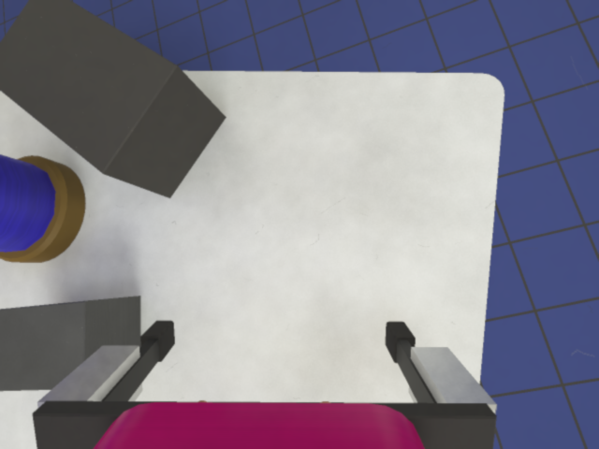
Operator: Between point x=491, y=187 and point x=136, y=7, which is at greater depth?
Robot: point x=136, y=7
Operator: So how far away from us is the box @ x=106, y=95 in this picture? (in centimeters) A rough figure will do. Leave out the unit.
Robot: 20
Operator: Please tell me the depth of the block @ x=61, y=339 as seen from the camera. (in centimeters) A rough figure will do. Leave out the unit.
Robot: 20
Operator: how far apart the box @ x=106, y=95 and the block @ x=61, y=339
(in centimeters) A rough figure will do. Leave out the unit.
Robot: 15
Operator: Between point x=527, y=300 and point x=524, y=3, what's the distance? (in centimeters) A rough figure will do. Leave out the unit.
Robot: 20
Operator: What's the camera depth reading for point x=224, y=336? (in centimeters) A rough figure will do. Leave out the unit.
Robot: 23
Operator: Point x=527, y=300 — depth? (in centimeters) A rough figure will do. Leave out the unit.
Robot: 19
